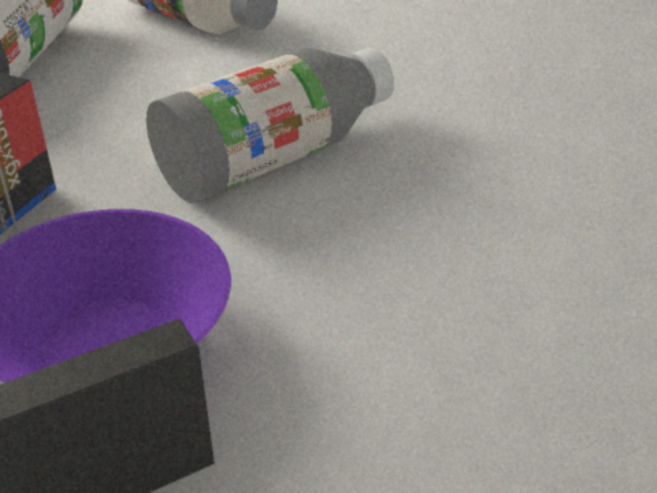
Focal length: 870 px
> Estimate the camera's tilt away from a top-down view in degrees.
52 degrees
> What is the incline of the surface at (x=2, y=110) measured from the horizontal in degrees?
90 degrees
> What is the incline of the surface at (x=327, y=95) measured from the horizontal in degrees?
58 degrees
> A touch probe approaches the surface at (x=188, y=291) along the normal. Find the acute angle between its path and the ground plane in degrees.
43 degrees
